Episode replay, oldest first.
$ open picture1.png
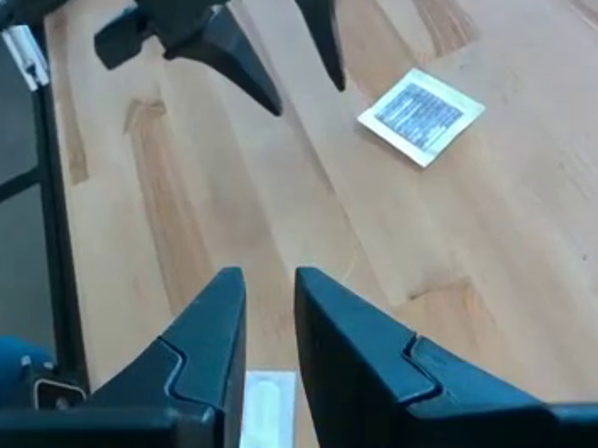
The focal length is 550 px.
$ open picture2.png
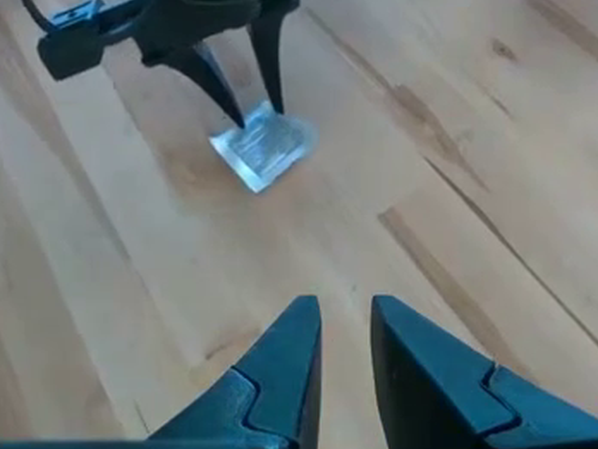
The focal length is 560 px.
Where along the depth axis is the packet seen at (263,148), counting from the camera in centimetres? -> 34.6 centimeters.
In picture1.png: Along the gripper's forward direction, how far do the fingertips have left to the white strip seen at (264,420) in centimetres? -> 13.5 centimeters.
